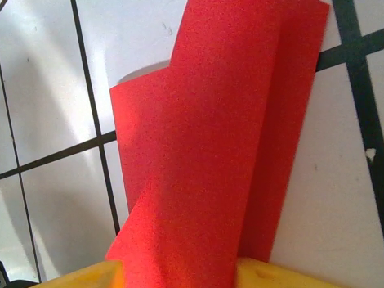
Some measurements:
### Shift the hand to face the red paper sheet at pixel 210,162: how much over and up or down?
Right 1 cm and up 3 cm.

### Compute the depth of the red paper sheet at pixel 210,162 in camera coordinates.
9 cm.

